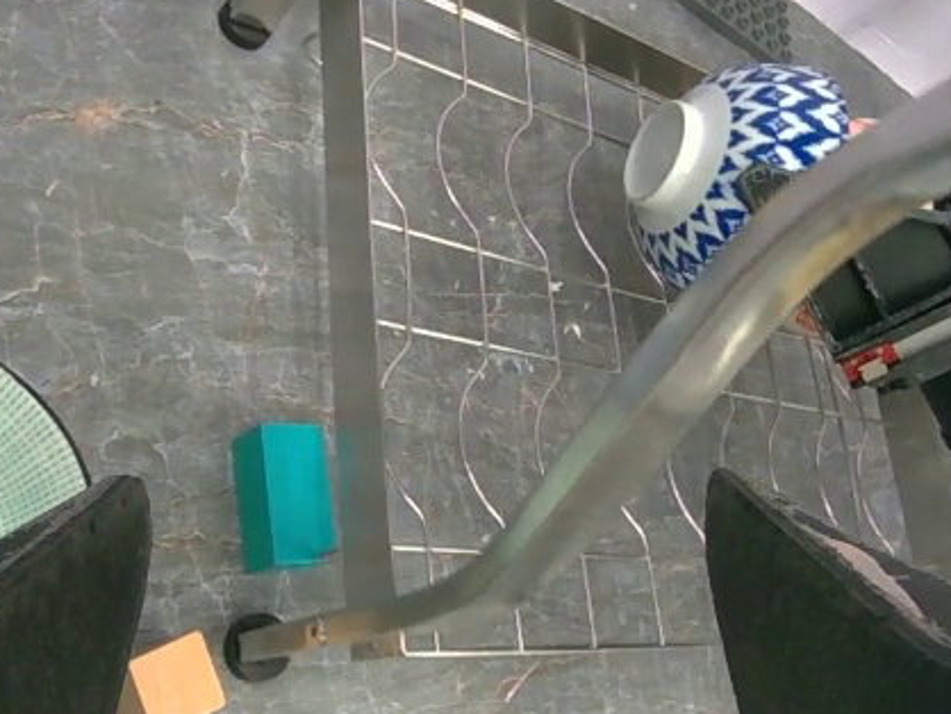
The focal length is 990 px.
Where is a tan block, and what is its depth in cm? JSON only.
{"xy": [176, 694], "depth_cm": 29.9}
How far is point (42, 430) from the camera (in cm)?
25.5
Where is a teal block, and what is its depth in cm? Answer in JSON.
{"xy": [283, 490], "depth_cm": 34.2}
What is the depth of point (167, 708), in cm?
29.6
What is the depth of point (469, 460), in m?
0.428
